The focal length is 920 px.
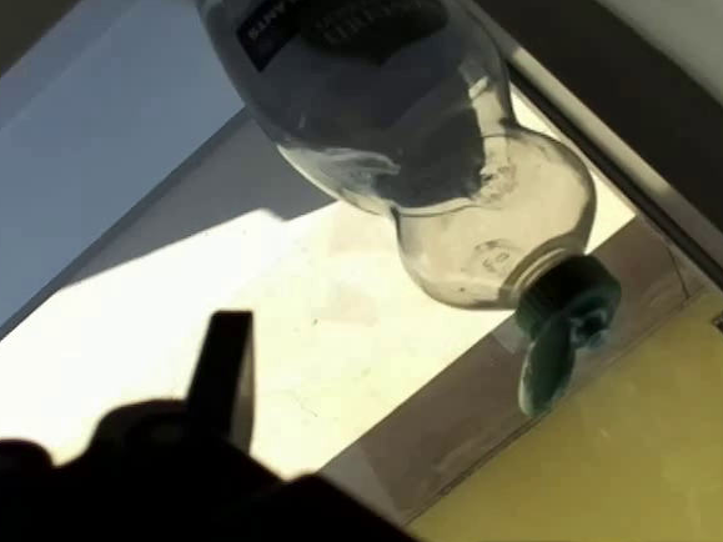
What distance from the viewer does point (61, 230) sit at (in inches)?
17.31

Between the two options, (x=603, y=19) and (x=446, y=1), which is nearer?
(x=446, y=1)

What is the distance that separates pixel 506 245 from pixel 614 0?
139 millimetres

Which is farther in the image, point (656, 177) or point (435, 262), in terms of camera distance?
point (656, 177)

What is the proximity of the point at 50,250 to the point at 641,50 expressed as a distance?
0.286 metres

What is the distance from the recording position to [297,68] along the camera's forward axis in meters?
0.314

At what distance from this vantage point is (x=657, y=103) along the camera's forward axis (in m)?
0.358

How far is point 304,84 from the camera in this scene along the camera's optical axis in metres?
0.311

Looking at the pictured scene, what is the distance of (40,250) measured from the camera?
44.2cm

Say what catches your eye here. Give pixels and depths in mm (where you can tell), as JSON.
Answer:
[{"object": "soap bottle", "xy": [359, 73], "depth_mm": 302}, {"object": "window seal", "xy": [46, 135]}]

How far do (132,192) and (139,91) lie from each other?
0.061 meters

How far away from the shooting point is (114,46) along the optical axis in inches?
14.91

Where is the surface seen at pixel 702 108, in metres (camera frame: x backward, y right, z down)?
(-0.349, 0.128, -0.061)

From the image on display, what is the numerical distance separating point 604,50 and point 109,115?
21.4cm

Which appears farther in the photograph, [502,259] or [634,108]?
[634,108]

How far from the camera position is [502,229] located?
28.4 cm

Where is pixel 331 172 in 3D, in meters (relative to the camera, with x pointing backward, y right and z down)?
(-0.313, -0.010, -0.034)

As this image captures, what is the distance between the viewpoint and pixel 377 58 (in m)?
0.302
